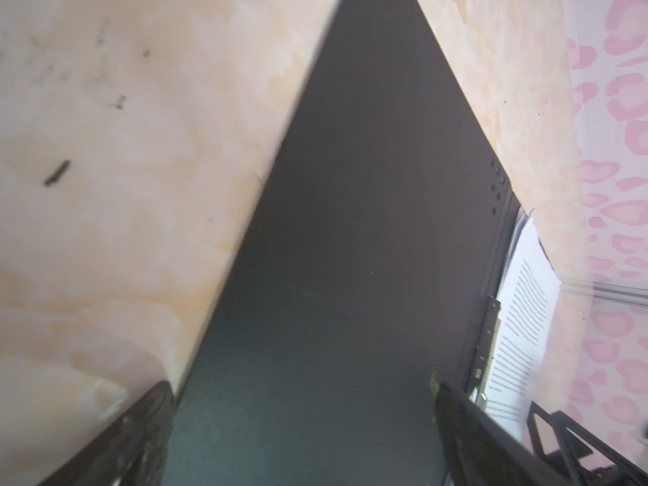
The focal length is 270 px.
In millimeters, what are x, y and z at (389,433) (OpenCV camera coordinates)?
(41, 115, 180)

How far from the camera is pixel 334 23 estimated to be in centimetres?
12.4

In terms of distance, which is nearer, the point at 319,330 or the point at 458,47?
the point at 319,330

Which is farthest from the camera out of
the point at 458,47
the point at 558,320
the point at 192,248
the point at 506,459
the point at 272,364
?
the point at 558,320

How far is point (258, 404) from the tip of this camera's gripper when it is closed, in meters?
0.029

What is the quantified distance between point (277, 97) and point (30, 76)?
0.237 feet

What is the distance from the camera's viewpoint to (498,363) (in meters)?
0.317

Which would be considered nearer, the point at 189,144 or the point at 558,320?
the point at 189,144

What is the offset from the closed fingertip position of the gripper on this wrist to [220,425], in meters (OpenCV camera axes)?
(-0.032, 0.015, 0.008)

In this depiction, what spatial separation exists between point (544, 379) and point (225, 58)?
2.054 ft

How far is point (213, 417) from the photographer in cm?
10.0

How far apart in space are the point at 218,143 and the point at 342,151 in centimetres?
6.2

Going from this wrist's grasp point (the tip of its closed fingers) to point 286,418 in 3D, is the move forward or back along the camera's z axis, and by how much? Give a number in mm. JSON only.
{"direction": "forward", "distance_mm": 29}

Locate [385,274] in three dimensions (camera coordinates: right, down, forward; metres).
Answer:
(0.035, 0.017, 0.164)

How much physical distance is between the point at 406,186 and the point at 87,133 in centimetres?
15.3

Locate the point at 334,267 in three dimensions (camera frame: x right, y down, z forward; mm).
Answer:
(5, 11, 136)

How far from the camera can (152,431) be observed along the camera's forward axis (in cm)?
7.6

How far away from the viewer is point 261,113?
103 millimetres

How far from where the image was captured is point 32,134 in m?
0.062

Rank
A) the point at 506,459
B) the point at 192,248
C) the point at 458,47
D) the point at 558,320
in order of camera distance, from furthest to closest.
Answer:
1. the point at 558,320
2. the point at 458,47
3. the point at 192,248
4. the point at 506,459

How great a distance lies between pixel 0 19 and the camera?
57 millimetres

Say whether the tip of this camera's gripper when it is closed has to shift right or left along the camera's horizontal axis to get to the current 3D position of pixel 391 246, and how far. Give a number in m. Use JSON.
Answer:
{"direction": "right", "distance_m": 0.048}

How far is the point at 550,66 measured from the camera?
0.337 m

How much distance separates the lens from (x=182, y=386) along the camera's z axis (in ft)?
0.303

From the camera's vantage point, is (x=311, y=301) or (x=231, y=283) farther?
(x=311, y=301)

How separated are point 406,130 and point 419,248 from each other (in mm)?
71

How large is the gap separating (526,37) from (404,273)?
0.273 meters
